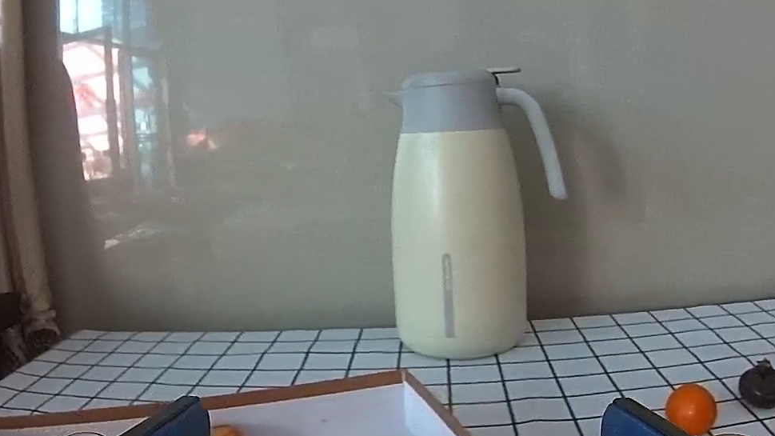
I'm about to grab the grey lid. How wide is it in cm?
5.6
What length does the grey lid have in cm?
9.2
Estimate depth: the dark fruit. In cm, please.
40.8
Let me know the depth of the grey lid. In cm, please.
54.4
